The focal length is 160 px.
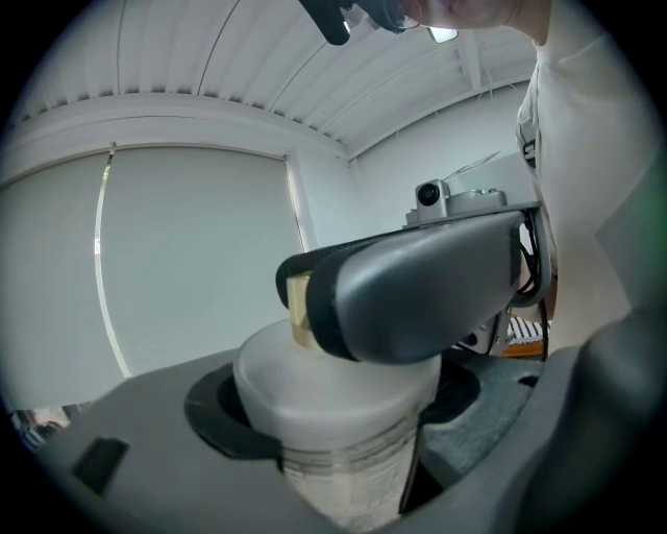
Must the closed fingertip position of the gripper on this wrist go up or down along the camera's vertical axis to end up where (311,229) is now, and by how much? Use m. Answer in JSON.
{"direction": "up", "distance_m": 0.425}

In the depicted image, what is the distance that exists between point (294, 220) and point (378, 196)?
128.9 cm

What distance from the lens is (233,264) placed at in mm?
1173

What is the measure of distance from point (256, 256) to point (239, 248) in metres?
0.17

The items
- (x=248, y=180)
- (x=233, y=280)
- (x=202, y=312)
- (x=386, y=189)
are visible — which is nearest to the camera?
(x=202, y=312)

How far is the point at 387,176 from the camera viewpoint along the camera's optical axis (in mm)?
2009

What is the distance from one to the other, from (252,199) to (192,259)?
2.528 feet

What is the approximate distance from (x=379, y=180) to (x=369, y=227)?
2.346 ft

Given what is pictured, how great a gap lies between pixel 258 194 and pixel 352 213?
1240 mm

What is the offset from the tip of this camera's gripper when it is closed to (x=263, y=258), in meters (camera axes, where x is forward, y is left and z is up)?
(1.259, 0.679, 0.117)

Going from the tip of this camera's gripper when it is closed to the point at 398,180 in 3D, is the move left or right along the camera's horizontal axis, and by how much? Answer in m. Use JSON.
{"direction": "right", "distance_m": 0.854}

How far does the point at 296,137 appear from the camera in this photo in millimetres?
1487

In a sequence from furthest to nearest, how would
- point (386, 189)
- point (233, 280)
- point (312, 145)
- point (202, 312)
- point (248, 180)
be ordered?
1. point (386, 189)
2. point (312, 145)
3. point (248, 180)
4. point (233, 280)
5. point (202, 312)

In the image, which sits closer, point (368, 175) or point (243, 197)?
point (243, 197)

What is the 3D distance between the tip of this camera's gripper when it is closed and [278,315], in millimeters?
1454

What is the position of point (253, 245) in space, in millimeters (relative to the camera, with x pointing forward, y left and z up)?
(1319, 743, 176)

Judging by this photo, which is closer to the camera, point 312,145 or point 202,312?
point 202,312

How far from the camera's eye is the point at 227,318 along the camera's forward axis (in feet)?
3.50

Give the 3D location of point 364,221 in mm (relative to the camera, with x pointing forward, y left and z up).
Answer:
(2320, -430, 662)

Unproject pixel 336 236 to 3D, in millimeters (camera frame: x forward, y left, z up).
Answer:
(1813, -2, 337)

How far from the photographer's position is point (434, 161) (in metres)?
1.59

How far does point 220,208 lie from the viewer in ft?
3.69

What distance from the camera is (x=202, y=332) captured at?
2.984 feet

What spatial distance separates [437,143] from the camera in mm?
1509

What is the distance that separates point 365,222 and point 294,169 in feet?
4.14

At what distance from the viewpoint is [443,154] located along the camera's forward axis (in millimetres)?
1505

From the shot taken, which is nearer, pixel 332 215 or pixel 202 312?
pixel 202 312
